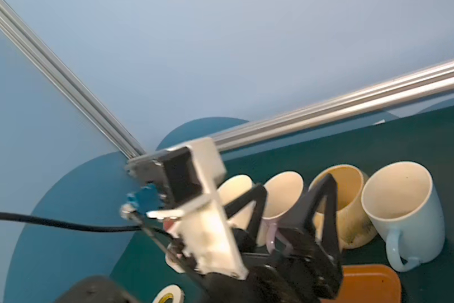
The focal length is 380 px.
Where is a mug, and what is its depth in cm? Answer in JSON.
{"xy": [399, 198], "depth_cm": 47.1}
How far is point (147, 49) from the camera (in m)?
0.733
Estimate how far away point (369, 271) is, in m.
0.501
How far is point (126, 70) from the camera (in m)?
0.785
